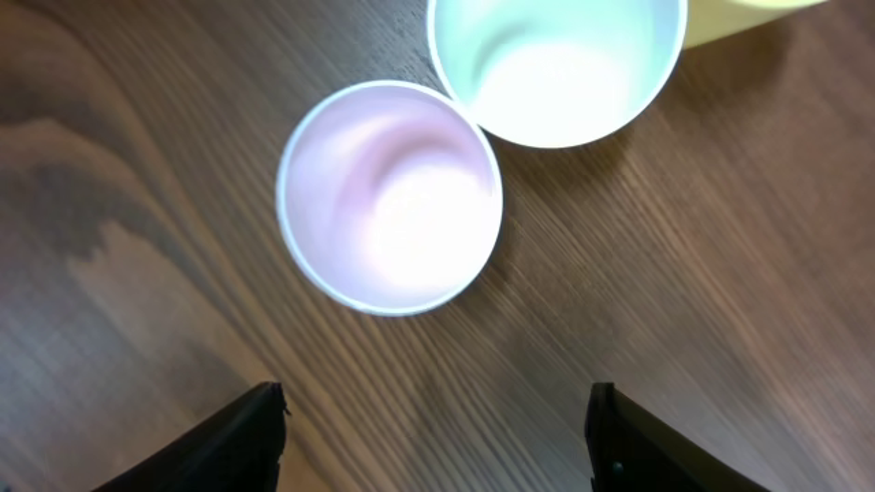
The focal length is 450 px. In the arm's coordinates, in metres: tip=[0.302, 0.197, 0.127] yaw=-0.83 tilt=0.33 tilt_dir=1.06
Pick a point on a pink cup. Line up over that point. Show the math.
Pink cup: at (390, 198)
Where the gripper would land: (465, 272)
Gap right in the picture ≈ -0.039 m
Gap up in the picture ≈ 0.039 m
Picture right, in the arm's axes = (cos(yaw), sin(yaw)) = (cos(-0.83), sin(-0.83)) = (0.675, -0.738)
Picture up, in the arm's axes = (-sin(yaw), cos(yaw)) = (0.738, 0.675)
Move = gap right * picture right + gap up * picture up = -0.039 * (0.675, -0.738) + 0.039 * (0.738, 0.675) = (0.002, 0.055) m
Goal = tip + move = (0.302, 0.197) + (0.002, 0.055) = (0.304, 0.252) m
Distance to move = sqrt(0.002^2 + 0.055^2) = 0.055 m
Lined up to begin with (within 0.02 m)? 0.055 >= 0.02, so no
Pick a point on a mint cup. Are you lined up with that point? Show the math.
Mint cup: at (555, 69)
Where the gripper would land: (465, 272)
Gap right in the picture ≈ 0.042 m
Gap up in the picture ≈ 0.102 m
Picture right, in the arm's axes = (cos(yaw), sin(yaw)) = (cos(-0.83), sin(-0.83)) = (0.675, -0.738)
Picture up, in the arm's axes = (-sin(yaw), cos(yaw)) = (0.738, 0.675)
Move = gap right * picture right + gap up * picture up = 0.042 * (0.675, -0.738) + 0.102 * (0.738, 0.675) = (0.104, 0.038) m
Goal = tip + move = (0.302, 0.197) + (0.104, 0.038) = (0.406, 0.235) m
Distance to move = sqrt(0.104^2 + 0.038^2) = 0.111 m
Lined up (within 0.02 m)? 0.111 >= 0.02, so no
